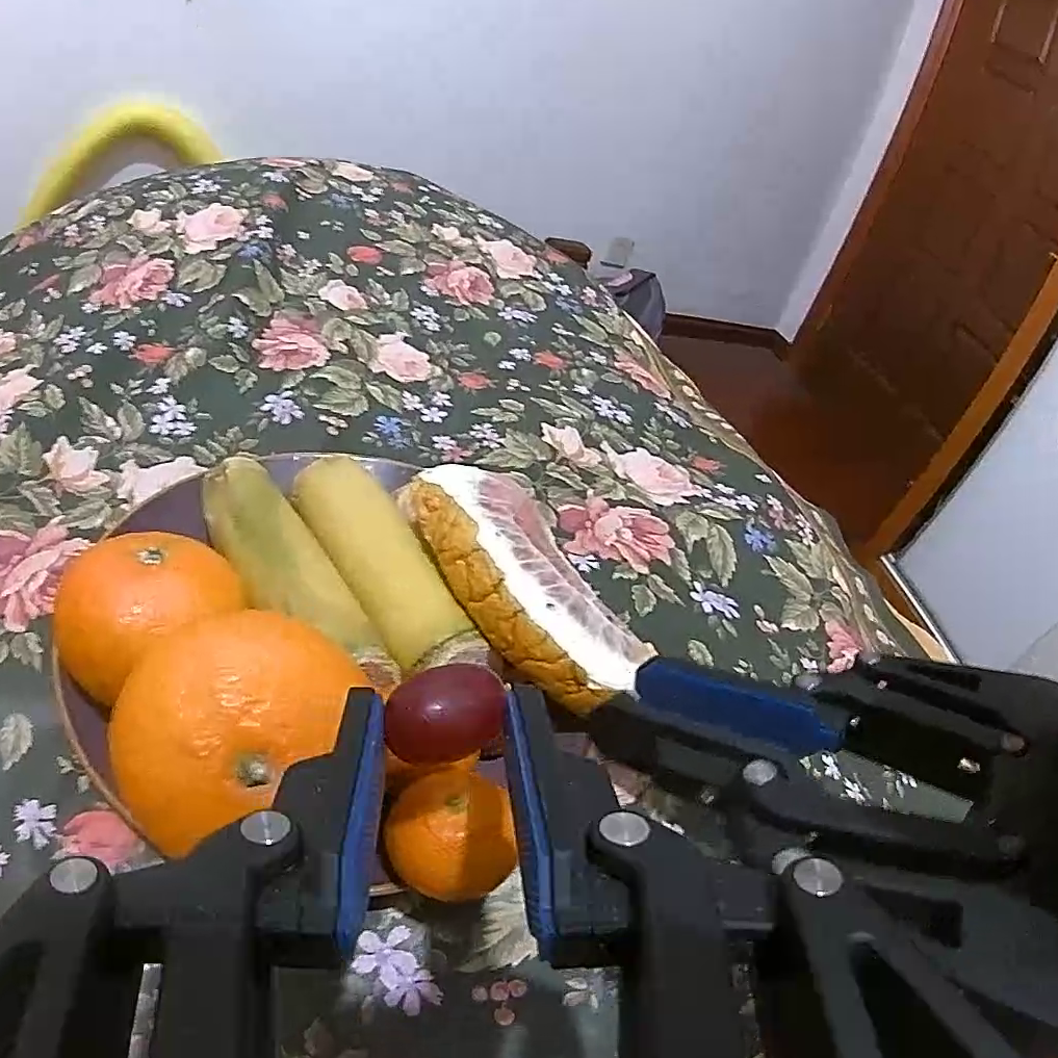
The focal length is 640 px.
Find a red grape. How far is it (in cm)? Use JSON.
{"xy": [444, 710], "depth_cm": 11.5}
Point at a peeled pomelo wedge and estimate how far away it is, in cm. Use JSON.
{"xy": [530, 583], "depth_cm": 19.4}
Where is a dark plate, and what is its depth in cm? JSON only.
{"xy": [156, 510], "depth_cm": 23.7}
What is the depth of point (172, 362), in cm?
32.1
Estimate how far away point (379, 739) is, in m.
0.106
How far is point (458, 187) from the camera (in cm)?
133.9
